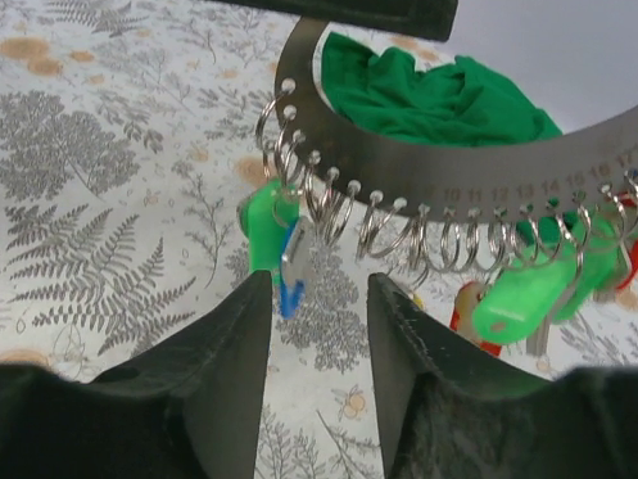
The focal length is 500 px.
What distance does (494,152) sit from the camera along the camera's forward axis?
152 mm

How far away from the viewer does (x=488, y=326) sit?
16.8cm

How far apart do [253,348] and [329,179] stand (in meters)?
0.06

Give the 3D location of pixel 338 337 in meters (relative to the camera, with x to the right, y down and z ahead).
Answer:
(0.013, 0.063, 0.330)

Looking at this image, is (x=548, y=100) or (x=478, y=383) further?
(x=548, y=100)

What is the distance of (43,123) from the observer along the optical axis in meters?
0.41

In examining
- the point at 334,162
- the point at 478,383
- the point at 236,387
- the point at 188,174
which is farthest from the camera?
the point at 188,174

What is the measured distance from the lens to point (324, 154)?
156 millimetres

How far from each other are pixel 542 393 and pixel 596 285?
0.503ft

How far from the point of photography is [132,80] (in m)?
0.48

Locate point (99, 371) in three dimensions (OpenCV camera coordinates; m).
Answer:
(-0.124, 0.074, 0.284)

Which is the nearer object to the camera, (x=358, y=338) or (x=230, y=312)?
(x=230, y=312)

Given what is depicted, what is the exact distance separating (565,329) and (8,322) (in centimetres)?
37.4

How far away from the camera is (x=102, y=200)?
1.211 ft

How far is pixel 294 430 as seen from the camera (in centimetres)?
28.3

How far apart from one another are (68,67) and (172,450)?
51.2cm

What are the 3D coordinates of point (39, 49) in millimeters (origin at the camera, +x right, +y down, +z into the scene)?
(-276, -188, 486)

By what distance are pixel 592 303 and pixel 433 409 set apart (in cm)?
39.0

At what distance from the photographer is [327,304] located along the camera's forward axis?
0.35 m

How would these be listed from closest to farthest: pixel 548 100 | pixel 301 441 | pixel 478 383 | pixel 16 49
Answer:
pixel 478 383
pixel 301 441
pixel 16 49
pixel 548 100

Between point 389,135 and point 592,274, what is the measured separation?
29.1cm

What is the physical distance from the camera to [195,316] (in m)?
0.32
